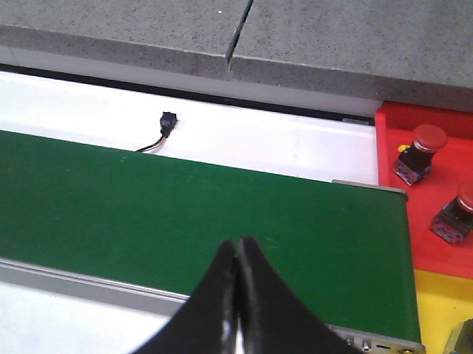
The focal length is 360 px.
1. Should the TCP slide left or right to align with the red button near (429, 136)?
That's right.
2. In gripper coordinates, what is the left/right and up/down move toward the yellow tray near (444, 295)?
Go 21.2 centimetres right and 18.5 centimetres down.
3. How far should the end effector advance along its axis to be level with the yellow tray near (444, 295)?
About 21.3 centimetres.
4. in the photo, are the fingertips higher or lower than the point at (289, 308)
In the photo, the fingertips appear higher than the point at (289, 308).
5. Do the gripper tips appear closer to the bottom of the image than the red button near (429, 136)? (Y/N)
Y.
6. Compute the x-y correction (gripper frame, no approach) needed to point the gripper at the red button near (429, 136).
It's 21.9 centimetres right and 4.2 centimetres down in the gripper's frame.
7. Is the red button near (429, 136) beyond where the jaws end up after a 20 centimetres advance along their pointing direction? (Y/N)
Y
